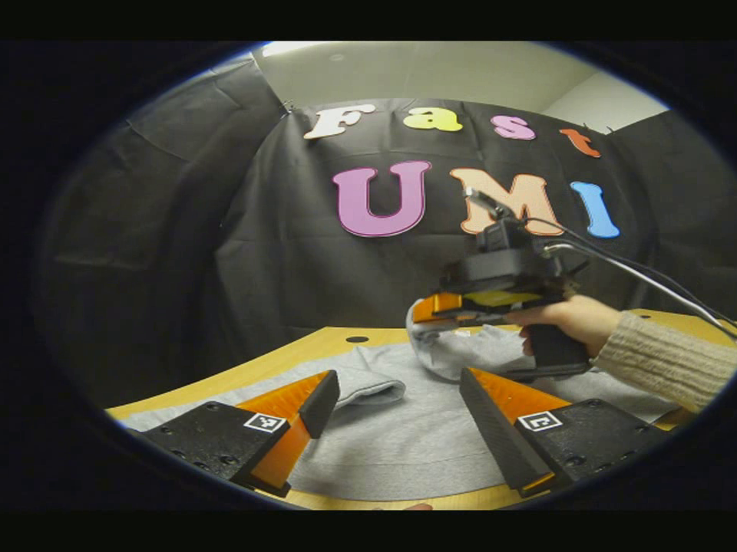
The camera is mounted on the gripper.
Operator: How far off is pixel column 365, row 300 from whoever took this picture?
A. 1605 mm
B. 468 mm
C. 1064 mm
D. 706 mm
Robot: D
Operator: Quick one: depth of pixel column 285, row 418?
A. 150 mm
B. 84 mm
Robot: B
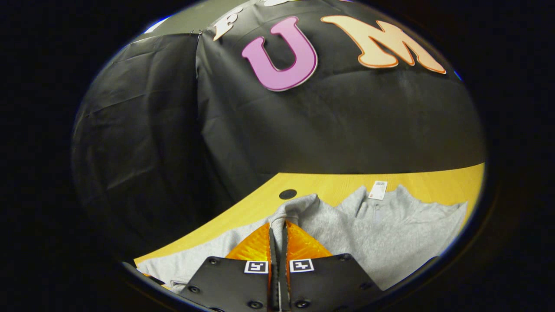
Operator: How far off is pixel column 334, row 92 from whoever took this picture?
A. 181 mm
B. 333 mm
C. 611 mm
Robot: B
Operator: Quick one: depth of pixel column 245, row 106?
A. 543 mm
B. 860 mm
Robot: A
